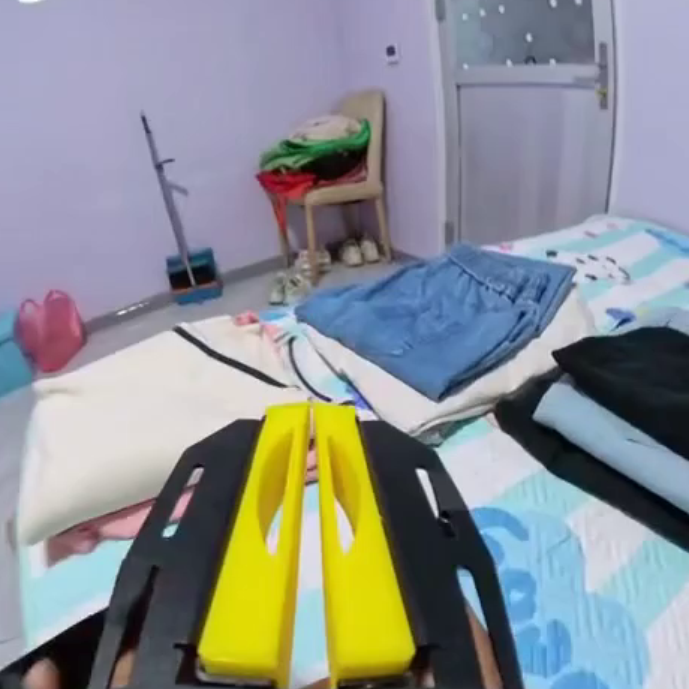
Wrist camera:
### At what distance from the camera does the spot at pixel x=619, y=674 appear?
Maybe 19.8cm.

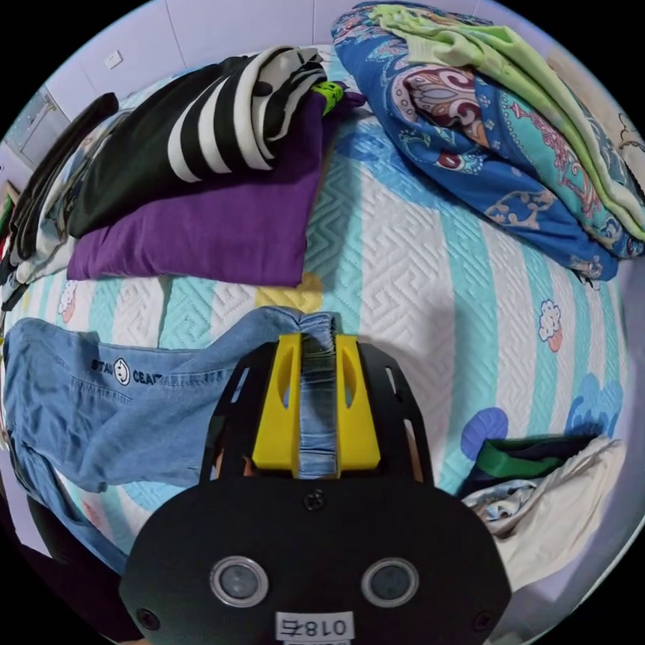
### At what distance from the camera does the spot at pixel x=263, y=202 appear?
Maybe 12.3cm.

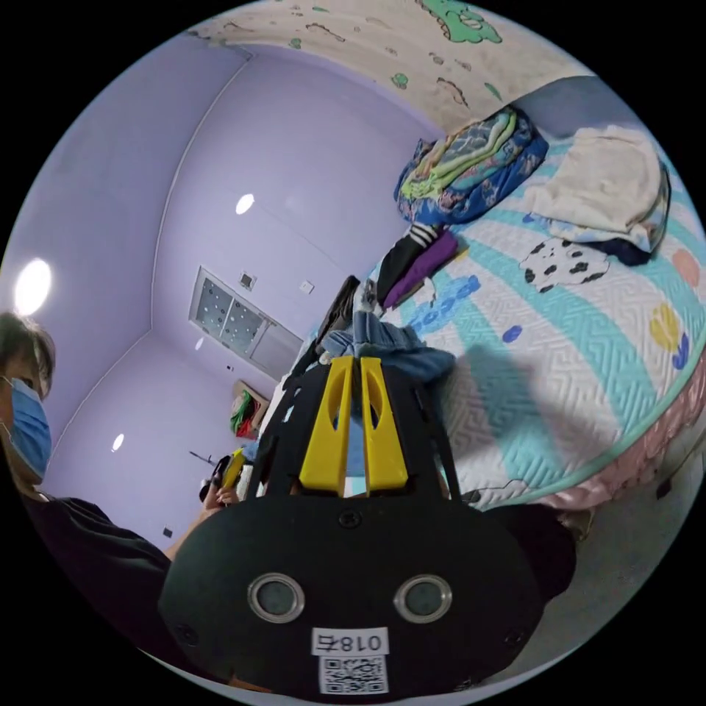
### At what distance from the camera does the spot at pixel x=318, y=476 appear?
Maybe 6.0cm.

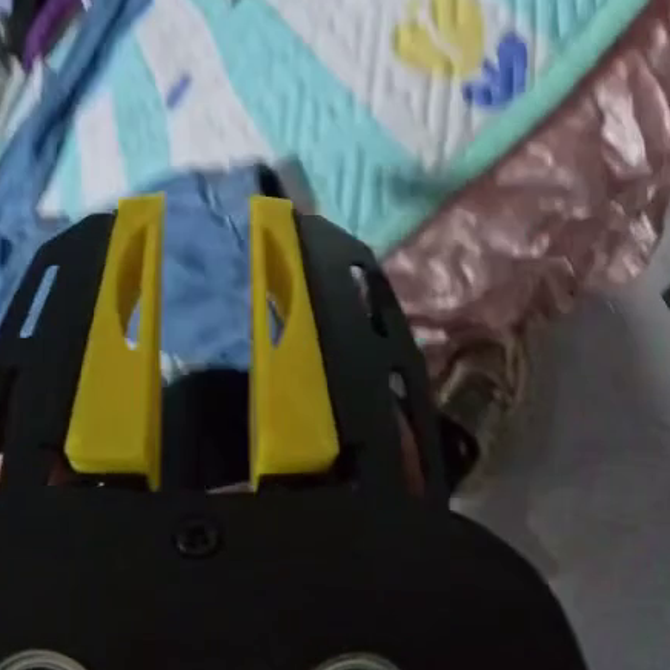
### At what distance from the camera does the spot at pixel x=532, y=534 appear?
Maybe 62.6cm.

